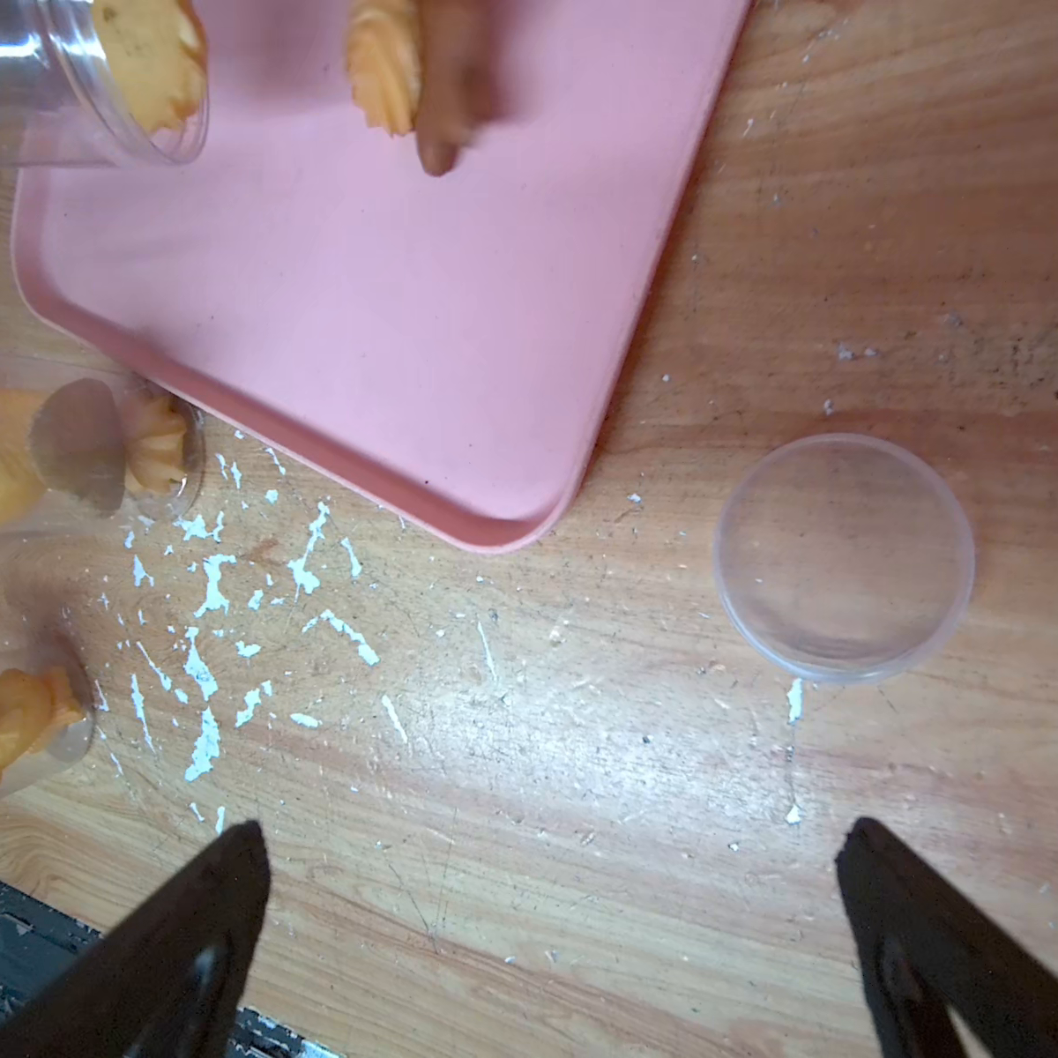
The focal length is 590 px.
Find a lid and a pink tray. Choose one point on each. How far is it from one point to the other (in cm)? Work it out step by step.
Lid: at (846, 534), depth ≈ 16.8 cm
Pink tray: at (393, 317), depth ≈ 21.8 cm
Offset in the image plane ≈ 16.0 cm
Depth offset = 21.8 − 16.8 = 5.0 cm
Total distance = √(offset in the image plane² + depth offset²) = √(16.0² + 5.0²) = 16.8 cm
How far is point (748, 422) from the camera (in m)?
0.18
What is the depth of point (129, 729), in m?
0.30
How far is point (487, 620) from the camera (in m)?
0.21
